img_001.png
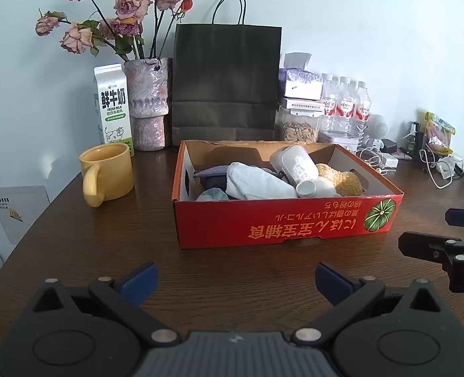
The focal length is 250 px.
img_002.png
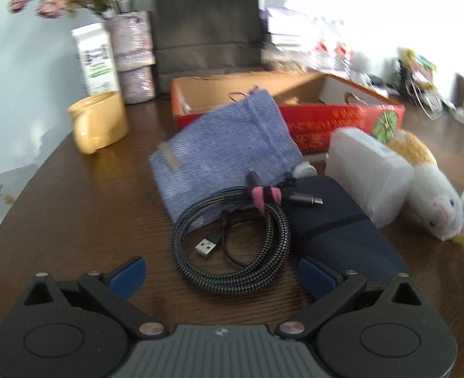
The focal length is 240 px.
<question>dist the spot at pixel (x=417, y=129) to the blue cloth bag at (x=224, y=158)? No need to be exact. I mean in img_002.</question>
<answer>It's about 48 centimeters.</answer>
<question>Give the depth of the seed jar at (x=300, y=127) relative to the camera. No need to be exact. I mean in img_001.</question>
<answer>Maybe 60 centimeters.</answer>
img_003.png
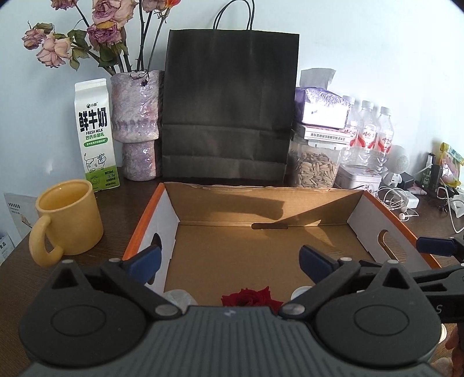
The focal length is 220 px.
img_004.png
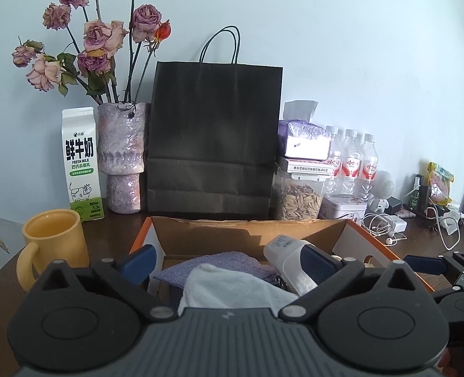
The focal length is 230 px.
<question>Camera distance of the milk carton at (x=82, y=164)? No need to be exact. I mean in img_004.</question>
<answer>Roughly 37 centimeters from the viewpoint.</answer>
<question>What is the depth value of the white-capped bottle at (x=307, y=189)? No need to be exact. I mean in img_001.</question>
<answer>35 centimeters or so.</answer>
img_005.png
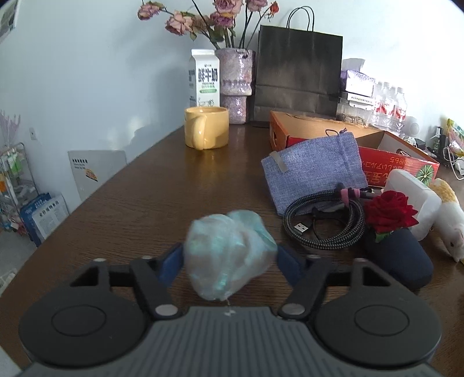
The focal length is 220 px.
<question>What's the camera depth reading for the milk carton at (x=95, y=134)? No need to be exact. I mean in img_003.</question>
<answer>It's about 35 centimeters away.</answer>
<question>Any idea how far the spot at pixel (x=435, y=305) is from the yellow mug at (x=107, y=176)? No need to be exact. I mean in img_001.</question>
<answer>Around 42 centimeters, point to point.</answer>
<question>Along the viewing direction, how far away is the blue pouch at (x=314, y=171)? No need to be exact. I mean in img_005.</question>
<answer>It's roughly 26 centimeters from the lens.</answer>
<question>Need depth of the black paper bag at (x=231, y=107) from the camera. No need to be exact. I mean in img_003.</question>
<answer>About 39 centimeters from the camera.</answer>
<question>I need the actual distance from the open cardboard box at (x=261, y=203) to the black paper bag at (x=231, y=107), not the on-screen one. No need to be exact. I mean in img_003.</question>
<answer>roughly 20 centimeters</answer>
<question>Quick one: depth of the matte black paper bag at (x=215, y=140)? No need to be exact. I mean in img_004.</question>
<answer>The camera is 43 centimeters from the matte black paper bag at (x=215, y=140).</answer>
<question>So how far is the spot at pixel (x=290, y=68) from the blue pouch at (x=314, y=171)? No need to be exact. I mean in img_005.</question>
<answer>The distance is about 44 centimeters.</answer>
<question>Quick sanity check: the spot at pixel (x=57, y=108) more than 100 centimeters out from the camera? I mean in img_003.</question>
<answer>No</answer>
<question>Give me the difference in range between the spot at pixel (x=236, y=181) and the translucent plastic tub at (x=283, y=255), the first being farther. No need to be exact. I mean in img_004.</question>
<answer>My estimate is 23 centimeters.</answer>
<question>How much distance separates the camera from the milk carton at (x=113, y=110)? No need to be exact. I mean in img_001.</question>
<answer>Approximately 50 centimeters.</answer>
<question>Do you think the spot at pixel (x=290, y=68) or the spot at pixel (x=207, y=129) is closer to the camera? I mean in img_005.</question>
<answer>The nearer one is the spot at pixel (x=207, y=129).</answer>
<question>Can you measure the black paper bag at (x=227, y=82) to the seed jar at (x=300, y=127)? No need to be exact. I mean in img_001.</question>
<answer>Best guess: 21 centimeters.</answer>
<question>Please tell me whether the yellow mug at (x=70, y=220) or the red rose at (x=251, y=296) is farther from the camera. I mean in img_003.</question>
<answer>The farther one is the yellow mug.</answer>
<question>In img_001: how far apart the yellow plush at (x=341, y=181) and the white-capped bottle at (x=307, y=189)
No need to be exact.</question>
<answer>Just about 8 centimeters.</answer>
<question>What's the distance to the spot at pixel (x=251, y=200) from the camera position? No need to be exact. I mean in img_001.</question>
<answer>Its depth is about 27 centimeters.</answer>
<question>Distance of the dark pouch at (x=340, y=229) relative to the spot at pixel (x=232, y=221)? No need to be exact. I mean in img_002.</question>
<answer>I'd say 9 centimeters.</answer>
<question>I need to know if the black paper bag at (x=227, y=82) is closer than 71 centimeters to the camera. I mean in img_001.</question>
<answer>Yes</answer>
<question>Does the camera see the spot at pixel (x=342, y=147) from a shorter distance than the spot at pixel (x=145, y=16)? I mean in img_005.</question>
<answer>Yes</answer>
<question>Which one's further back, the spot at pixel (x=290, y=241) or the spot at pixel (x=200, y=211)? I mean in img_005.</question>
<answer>The farther one is the spot at pixel (x=200, y=211).</answer>
